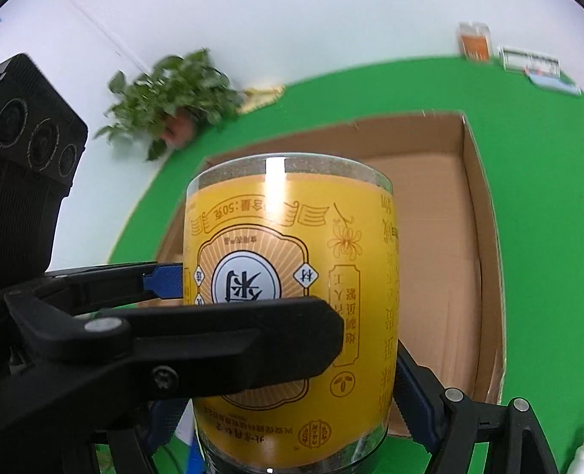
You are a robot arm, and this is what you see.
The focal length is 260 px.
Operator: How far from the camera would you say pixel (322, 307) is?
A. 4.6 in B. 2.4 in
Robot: B
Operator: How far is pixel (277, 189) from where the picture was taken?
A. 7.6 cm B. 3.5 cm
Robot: A
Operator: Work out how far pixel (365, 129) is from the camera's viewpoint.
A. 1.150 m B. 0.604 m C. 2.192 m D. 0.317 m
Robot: D
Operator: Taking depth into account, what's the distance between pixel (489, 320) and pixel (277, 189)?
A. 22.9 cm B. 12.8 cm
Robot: A
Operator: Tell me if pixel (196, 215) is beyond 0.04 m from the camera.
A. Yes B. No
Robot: A
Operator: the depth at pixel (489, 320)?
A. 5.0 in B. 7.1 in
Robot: B
